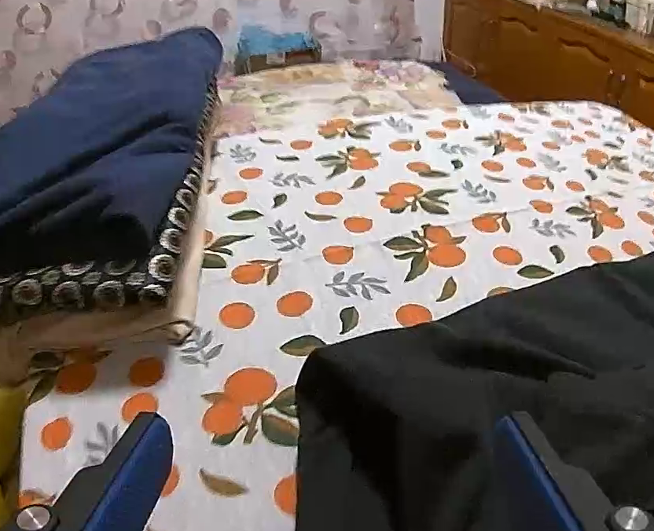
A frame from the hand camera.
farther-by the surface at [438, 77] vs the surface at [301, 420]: 46.1 in.
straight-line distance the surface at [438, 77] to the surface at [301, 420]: 54.4 in.
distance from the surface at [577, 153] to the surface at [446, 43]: 80.0 in.
